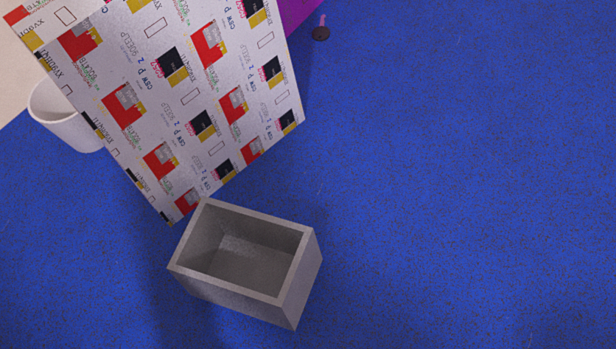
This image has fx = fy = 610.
The range offset of the key at pixel (321, 31) beyond the box at pixel (169, 84) is 250 mm.
The z-distance from the camera to the bin at pixel (247, 261) is 646 mm.
From where the picture was taken, the surface at (247, 129) is about 661 mm away.
Checking the surface at (337, 144) against the surface at (119, 43), the farther from the camera turns out to be the surface at (337, 144).
The surface at (249, 106) appears at a camera distance of 638 mm.
The camera's distance to the surface at (184, 343) comes out to 614 mm.
From where the picture was taken, the surface at (571, 197) is about 635 mm away.
